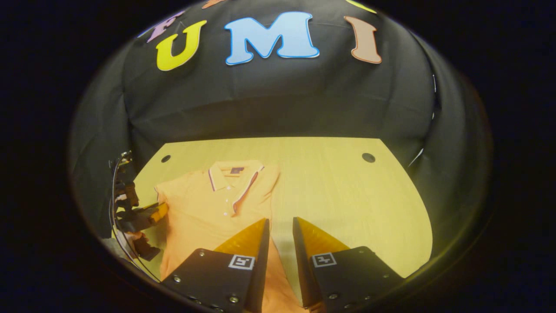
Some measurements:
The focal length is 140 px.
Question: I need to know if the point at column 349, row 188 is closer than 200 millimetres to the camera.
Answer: no

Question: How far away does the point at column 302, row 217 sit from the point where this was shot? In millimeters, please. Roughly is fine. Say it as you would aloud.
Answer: two hundred eighty-nine millimetres

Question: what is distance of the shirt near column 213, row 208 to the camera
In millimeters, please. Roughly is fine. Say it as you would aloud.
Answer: three hundred three millimetres

